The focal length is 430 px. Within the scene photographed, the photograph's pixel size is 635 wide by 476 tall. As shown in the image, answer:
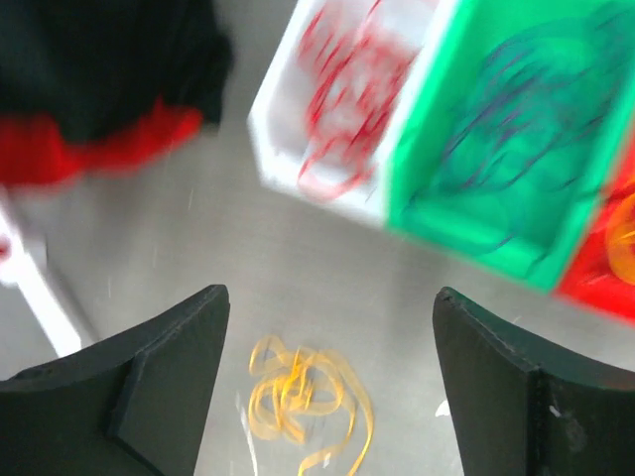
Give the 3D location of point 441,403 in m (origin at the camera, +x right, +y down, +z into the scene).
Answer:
(0.092, 0.123, 0.313)

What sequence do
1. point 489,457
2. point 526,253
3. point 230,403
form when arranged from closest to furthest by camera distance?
point 489,457
point 526,253
point 230,403

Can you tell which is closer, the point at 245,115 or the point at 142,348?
the point at 142,348

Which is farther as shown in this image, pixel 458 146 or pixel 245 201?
pixel 245 201

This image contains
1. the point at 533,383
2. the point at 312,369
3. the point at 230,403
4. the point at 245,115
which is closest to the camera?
the point at 533,383

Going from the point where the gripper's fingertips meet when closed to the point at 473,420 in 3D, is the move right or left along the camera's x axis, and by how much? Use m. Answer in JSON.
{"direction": "right", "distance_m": 0.035}

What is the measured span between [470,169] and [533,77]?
7.7 centimetres

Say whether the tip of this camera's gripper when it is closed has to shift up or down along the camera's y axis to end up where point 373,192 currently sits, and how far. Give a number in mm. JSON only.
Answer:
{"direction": "up", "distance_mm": 53}

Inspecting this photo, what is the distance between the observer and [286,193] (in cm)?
39.7

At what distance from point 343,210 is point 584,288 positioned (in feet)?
0.626

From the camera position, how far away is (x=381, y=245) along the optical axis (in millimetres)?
350

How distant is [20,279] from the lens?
50.4 centimetres

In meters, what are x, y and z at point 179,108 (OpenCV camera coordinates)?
(-0.138, -0.130, 0.437)

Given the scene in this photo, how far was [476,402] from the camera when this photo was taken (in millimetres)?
102

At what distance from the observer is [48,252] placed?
0.527 metres

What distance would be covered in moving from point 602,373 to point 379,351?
0.275m

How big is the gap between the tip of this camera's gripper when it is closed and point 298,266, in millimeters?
232

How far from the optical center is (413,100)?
10.80 inches

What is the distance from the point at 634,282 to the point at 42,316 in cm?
54.5

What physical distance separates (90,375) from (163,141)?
42.0 centimetres

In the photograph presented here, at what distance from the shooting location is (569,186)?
0.293 meters

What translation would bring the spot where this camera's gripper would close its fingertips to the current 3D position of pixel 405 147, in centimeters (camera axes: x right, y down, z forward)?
(5.3, -7.8, 12.3)

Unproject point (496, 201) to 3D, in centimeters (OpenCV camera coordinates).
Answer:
(13.3, -2.7, 31.3)

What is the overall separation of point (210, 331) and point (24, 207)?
55.0 cm

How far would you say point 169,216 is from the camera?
1.486 ft

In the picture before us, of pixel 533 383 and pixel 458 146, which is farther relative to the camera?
pixel 458 146

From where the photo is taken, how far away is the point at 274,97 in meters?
0.334
